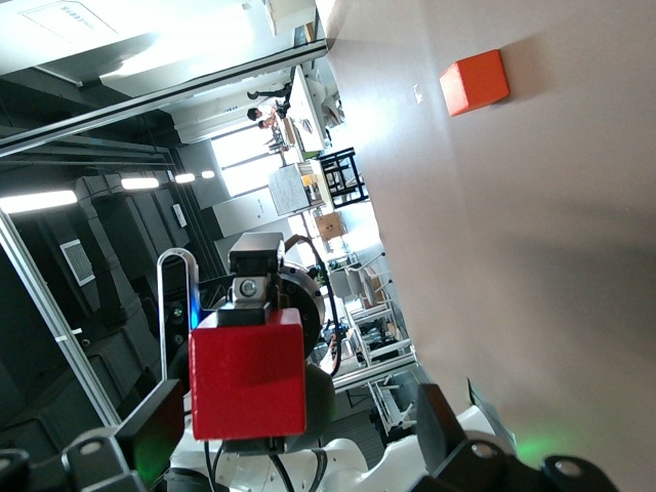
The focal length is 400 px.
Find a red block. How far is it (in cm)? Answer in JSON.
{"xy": [475, 82], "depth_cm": 40.7}
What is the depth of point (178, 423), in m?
0.15
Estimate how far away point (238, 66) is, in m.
1.21
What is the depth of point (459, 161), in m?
0.59
